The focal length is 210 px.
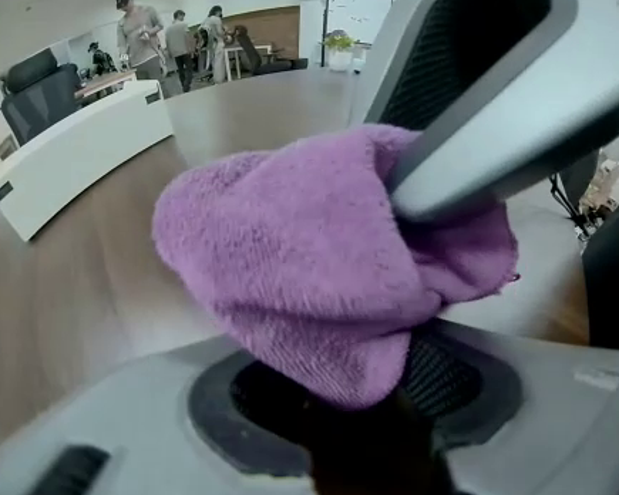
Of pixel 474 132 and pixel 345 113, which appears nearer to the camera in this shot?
pixel 474 132

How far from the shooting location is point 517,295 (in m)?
0.11

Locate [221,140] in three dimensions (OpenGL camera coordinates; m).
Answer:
(-0.121, 0.137, -0.259)

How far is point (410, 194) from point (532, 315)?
0.473ft

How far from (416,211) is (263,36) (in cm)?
488.7

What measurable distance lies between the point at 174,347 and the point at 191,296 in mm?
32

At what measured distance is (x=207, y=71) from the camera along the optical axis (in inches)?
135.31

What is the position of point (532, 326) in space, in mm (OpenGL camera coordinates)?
(145, -62, -97)

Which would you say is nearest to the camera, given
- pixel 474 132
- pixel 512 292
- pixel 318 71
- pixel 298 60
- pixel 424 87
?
pixel 474 132

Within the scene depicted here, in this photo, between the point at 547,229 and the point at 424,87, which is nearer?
the point at 424,87

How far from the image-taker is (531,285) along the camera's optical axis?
114 millimetres

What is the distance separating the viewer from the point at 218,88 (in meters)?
0.45

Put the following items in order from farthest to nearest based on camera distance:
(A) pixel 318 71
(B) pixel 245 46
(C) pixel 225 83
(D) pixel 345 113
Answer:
1. (B) pixel 245 46
2. (A) pixel 318 71
3. (C) pixel 225 83
4. (D) pixel 345 113

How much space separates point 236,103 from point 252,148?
21.4 centimetres

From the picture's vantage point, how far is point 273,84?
45.9 cm

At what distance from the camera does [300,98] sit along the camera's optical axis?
372 millimetres

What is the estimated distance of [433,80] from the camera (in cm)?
6.9

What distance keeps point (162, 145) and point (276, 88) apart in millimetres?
310

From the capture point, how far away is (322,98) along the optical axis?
14.56 inches

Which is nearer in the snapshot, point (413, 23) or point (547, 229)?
point (413, 23)

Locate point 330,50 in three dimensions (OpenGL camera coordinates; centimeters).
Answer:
(4.5, 68.1, -56.3)

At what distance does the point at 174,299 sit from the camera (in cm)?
13.0

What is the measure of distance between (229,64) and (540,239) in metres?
4.40
